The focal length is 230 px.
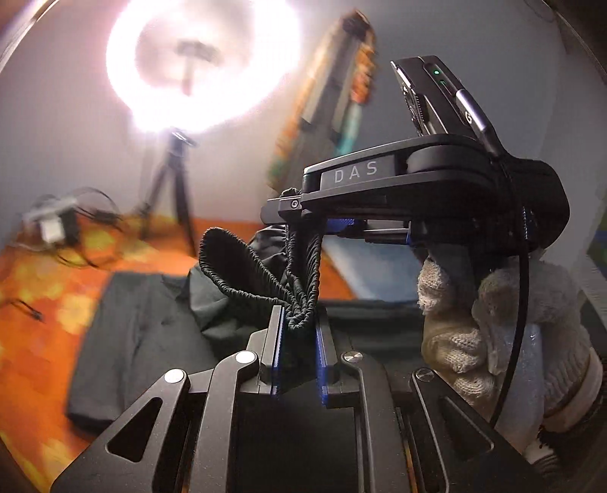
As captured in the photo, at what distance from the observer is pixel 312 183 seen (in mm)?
102

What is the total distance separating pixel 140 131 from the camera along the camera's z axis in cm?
31.1

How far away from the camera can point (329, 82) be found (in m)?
0.32

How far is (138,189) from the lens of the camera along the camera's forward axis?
37.9 cm

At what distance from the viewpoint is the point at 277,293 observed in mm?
131

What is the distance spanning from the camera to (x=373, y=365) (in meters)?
0.07

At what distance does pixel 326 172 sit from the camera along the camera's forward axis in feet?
0.31

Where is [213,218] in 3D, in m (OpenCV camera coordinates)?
(-0.187, -0.071, 0.496)

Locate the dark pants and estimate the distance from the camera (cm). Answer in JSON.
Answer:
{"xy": [144, 334], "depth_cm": 23.4}

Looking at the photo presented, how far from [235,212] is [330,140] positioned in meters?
0.26

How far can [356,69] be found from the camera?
0.993 ft

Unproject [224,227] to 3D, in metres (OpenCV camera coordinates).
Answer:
(-0.157, -0.050, 0.485)

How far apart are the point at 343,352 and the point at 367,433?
0.122 ft

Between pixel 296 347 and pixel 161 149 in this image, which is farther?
pixel 161 149

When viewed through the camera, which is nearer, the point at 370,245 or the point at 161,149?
the point at 161,149

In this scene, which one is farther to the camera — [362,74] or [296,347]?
[362,74]

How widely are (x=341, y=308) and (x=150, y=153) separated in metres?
0.44

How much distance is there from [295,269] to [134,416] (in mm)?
107
